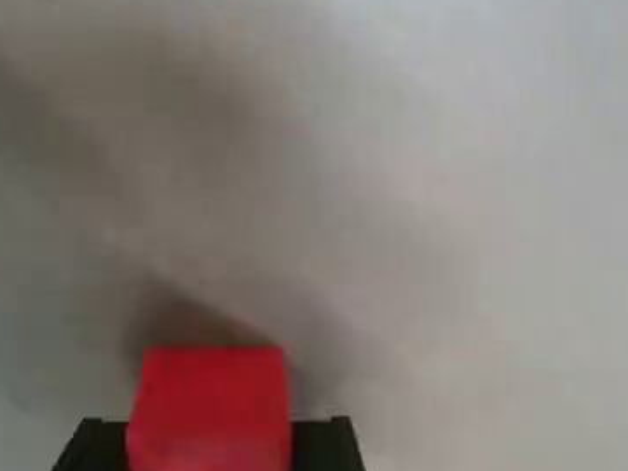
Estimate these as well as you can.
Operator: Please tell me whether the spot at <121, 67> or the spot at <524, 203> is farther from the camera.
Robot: The spot at <524, 203>
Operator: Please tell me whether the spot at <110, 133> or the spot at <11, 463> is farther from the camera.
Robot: The spot at <11, 463>
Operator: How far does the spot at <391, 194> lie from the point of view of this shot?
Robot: 162 mm
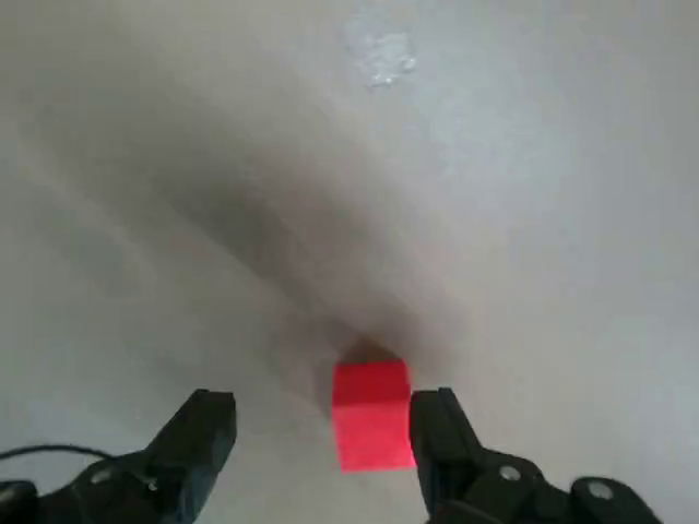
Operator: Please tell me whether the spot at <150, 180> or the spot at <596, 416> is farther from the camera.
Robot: The spot at <596, 416>
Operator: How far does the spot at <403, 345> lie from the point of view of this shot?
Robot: 205 mm
